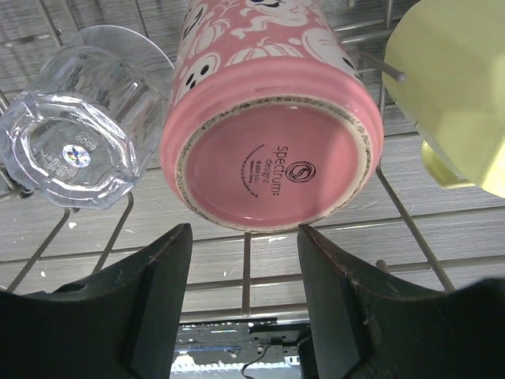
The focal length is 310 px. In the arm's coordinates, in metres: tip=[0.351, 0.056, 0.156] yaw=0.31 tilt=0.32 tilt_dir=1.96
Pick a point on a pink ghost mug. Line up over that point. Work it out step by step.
Pink ghost mug: pixel (272, 140)
Where the gripper would land: (243, 229)
Error right in the image ≈ 0.012 m
Error up in the image ≈ 0.050 m
Image right, in the arm's axes = (cos(yaw), sin(yaw)) = (cos(0.31), sin(0.31)) = (0.952, 0.305)
Image up, in the arm's axes = (-sin(yaw), cos(yaw)) = (-0.305, 0.952)
Move = error right × image right + error up × image up = 0.012 × (0.952, 0.305) + 0.050 × (-0.305, 0.952) = (-0.004, 0.051) m
New position = tip + move = (0.351, 0.056) + (-0.004, 0.051) = (0.347, 0.107) m
Distance to move = √((-0.004)² + 0.051²) = 0.051 m
Lined up before moving (within 0.02 m)? 0.051 ≥ 0.02, so no
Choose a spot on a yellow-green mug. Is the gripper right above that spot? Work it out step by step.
Yellow-green mug: pixel (447, 43)
Where the gripper would land: (243, 229)
Error right in the image ≈ 0.098 m
Error up in the image ≈ 0.078 m
Image right, in the arm's axes = (cos(yaw), sin(yaw)) = (cos(0.31), sin(0.31)) = (0.952, 0.305)
Image up, in the arm's axes = (-sin(yaw), cos(yaw)) = (-0.305, 0.952)
Move = error right × image right + error up × image up = 0.098 × (0.952, 0.305) + 0.078 × (-0.305, 0.952) = (0.070, 0.104) m
New position = tip + move = (0.351, 0.056) + (0.070, 0.104) = (0.421, 0.160) m
Distance to move = √(0.070² + 0.104²) = 0.125 m
Lined up (within 0.02 m)? 0.125 ≥ 0.02, so no
